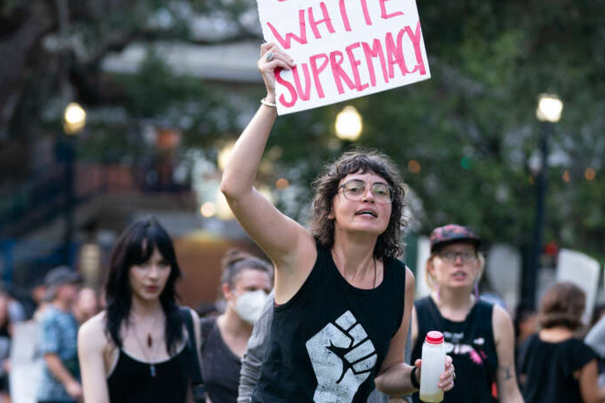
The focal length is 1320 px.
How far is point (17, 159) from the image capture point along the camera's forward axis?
1131 inches

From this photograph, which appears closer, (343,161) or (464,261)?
(343,161)

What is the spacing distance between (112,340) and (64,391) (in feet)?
23.2

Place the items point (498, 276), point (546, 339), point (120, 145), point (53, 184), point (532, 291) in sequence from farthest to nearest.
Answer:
point (498, 276), point (53, 184), point (120, 145), point (532, 291), point (546, 339)

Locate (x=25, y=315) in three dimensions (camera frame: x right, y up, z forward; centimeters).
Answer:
(-486, -200, 2290)

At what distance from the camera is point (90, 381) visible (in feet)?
18.1

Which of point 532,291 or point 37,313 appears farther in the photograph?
point 532,291

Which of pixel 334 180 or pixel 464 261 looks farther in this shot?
pixel 464 261

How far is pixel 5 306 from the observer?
15136 mm

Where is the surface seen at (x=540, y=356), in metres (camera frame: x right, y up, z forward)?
(1.44, -0.94, 8.00)

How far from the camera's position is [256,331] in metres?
4.55

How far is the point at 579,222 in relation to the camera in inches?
955

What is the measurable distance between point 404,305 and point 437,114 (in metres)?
19.6

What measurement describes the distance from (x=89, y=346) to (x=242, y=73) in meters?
33.3

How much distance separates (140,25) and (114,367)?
17.1m

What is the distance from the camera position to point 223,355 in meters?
6.55

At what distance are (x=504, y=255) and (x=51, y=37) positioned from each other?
22.2 m

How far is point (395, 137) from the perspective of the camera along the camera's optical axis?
77.6 ft

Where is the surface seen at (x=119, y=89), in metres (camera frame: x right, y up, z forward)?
(-3.72, 2.26, 26.71)

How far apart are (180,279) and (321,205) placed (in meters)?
1.77

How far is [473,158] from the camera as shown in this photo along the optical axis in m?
24.2

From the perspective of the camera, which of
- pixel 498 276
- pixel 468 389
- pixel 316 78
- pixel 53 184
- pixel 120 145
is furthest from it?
pixel 498 276

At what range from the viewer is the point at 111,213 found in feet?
124
